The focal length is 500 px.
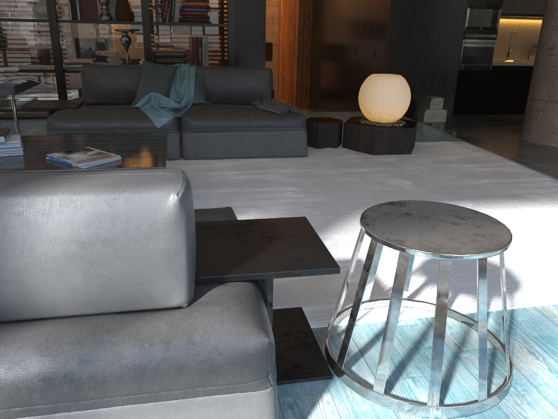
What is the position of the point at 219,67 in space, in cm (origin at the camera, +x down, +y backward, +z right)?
(-126, -447, -53)

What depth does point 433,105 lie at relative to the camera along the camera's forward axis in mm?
5945

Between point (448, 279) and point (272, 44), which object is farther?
point (272, 44)

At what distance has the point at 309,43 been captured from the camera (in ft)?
31.1

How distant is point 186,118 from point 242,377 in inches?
121

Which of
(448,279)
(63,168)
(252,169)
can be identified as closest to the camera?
(448,279)

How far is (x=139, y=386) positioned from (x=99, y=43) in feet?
18.8

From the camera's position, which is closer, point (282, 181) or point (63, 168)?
point (63, 168)

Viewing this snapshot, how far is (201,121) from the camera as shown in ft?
13.1

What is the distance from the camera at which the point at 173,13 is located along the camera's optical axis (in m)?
5.71

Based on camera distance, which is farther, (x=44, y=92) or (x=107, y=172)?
(x=44, y=92)

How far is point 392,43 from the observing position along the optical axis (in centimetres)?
610

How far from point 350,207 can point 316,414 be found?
1792 mm

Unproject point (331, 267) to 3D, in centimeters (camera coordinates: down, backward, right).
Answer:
(17, -144, 15)

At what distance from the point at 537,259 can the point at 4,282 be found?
2277mm

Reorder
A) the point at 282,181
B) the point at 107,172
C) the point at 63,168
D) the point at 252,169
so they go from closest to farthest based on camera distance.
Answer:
the point at 107,172
the point at 63,168
the point at 282,181
the point at 252,169

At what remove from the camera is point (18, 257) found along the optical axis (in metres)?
1.11

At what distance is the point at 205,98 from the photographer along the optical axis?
171 inches

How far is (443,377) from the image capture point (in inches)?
63.0

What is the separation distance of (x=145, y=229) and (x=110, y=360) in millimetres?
299

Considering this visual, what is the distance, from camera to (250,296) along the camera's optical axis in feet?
4.40

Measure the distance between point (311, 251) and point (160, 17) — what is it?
4862mm

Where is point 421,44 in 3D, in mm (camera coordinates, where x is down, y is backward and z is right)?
(-2023, -6169, 1745)
